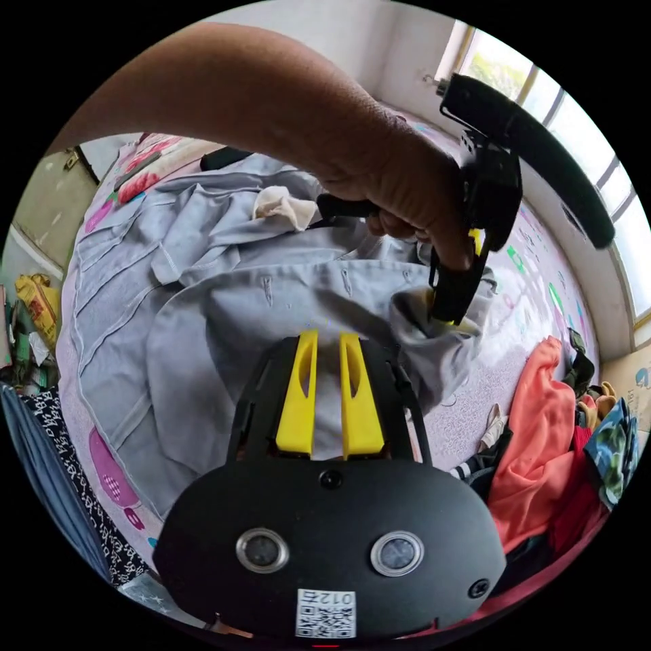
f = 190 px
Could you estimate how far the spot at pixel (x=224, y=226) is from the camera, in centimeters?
About 22.6 centimeters.

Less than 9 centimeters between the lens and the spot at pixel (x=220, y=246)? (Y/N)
N

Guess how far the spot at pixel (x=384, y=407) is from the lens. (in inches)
It's roughly 2.8 inches from the lens.

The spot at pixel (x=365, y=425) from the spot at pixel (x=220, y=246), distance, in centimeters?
Around 25.9 centimeters, point to point.

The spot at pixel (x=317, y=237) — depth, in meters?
Around 0.263 meters.

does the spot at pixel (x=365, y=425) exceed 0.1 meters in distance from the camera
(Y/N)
N

